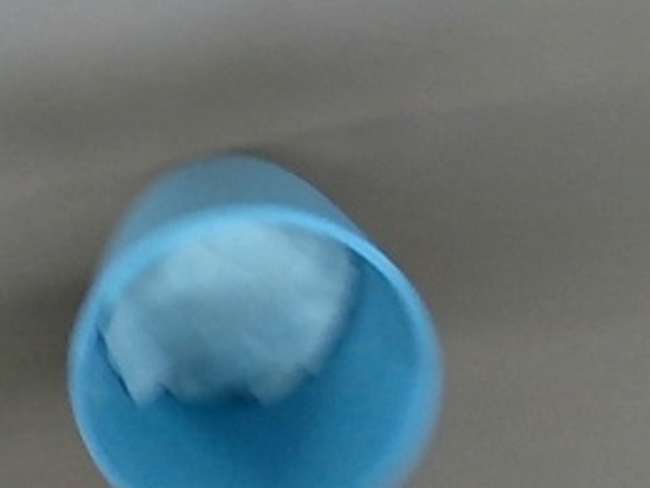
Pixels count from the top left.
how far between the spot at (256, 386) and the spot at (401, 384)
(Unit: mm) roughly 55 millimetres
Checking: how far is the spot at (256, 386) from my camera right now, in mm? roughly 284 millimetres
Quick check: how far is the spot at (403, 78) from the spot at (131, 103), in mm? roughly 83 millimetres
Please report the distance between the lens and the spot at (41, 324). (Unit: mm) roughly 302 millimetres
